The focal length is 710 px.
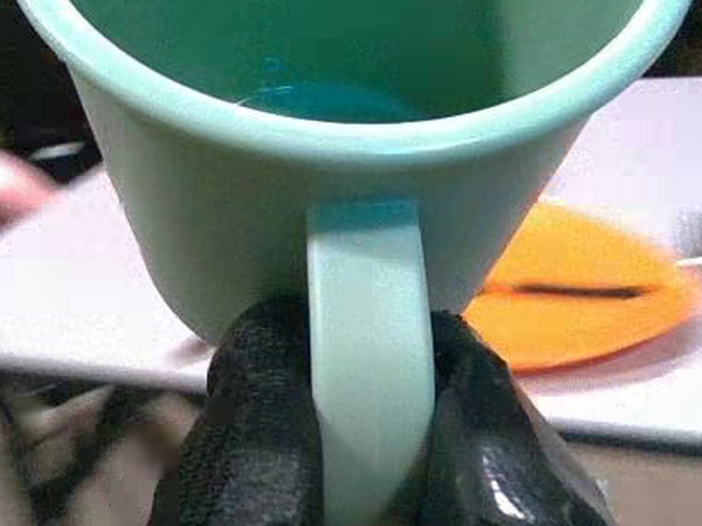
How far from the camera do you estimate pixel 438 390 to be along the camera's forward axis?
7.4cm

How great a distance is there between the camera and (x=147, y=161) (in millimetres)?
77

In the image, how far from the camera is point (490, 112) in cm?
6.8

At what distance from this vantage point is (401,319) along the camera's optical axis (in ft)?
0.233

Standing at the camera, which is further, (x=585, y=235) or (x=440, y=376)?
(x=585, y=235)

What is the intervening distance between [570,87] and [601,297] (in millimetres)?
374

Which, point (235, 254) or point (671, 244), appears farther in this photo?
point (671, 244)

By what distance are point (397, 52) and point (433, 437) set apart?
0.325 feet

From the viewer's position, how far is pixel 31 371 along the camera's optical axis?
1.404 ft

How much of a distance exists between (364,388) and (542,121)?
0.101 feet

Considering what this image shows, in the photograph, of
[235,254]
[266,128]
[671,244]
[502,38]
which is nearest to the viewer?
[266,128]

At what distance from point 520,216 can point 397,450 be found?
0.124ft

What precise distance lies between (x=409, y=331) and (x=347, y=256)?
0.010 meters

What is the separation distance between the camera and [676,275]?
1.396 ft

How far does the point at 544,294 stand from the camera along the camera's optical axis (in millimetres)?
431

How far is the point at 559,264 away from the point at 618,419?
0.139 m

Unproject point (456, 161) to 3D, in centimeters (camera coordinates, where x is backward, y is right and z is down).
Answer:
(-6.9, 1.0, -1.0)

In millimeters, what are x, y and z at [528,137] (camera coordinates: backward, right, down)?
(-69, 17, -12)

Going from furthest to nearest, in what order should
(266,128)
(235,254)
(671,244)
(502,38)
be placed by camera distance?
1. (671,244)
2. (502,38)
3. (235,254)
4. (266,128)

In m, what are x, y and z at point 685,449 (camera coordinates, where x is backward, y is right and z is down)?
(-0.322, 0.150, 0.084)

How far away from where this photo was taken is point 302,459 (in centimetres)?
6.1

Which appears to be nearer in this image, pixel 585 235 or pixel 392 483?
pixel 392 483

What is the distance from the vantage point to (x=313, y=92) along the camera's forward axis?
0.157 m
